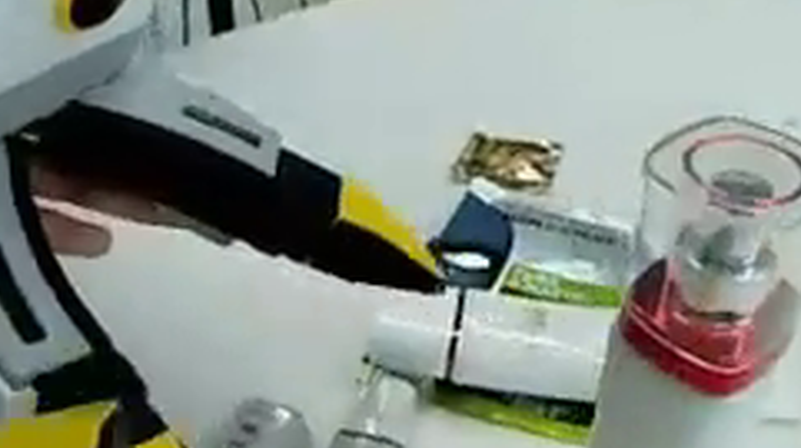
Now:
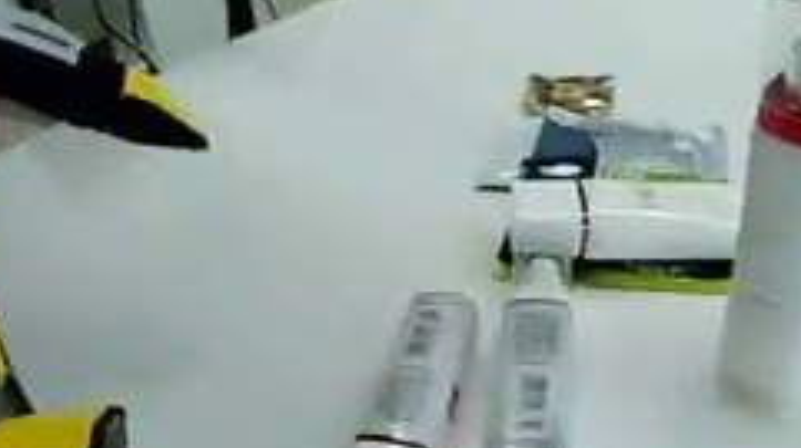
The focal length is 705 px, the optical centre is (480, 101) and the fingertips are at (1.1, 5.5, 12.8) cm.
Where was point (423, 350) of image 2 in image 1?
out of view
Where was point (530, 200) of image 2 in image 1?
[398, 308]
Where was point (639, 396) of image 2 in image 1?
out of view
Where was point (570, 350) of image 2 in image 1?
out of view
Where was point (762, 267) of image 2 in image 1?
out of view
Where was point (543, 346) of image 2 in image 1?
out of view
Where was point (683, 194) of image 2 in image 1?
[580, 321]
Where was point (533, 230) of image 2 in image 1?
[396, 342]
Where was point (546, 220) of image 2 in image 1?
[413, 332]
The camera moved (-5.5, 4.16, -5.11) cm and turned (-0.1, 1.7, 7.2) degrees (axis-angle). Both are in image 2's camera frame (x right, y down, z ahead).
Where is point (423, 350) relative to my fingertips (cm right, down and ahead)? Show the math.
Match in image 1: out of view, so can't triangulate
Estimated depth ≈ 26.3 cm
Right of the camera ≈ -2.2 cm
Down from the camera ≈ 9.8 cm
Offset = (right, down, depth) − fingertips = (-2.2, 9.8, 26.3) − (1.1, 5.5, 12.8) = (-3.3, 4.3, 13.5) cm
Between the fingers? no
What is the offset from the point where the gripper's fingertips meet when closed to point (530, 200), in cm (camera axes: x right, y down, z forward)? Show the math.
Match in image 1: (398, 308)
Lens distortion: small
With the camera's turn undone = (398, 308) rotated by (0.1, -1.7, -7.2) degrees = (403, 317)
Disparity in x = 403 − 530 = -127 px
Pixels from centre = 403 − 480 = -77 px
Depth = (focal length × move right − pixels from centre × move ahead) ÷ disparity = (705 × (-5.5) − (-77) × (-5.11)) ÷ (-127) = (-3877.5 − 393.47) ÷ (-127) = -4270.97 ÷ (-127) = 33.6 cm
Right of the camera = (x − centre x) × depth ÷ focal length = (530 − 480) × 33.6 ÷ 705 = 2.4 cm
Down from the camera = (y − centre y) × depth ÷ focal length = (200 − 101) × 33.6 ÷ 705 = 4.7 cm
Offset = (right, down, depth) − fingertips = (2.4, 4.7, 33.6) − (1.1, 5.5, 12.8) = (1.3, -0.8, 20.8) cm
Between the fingers? no
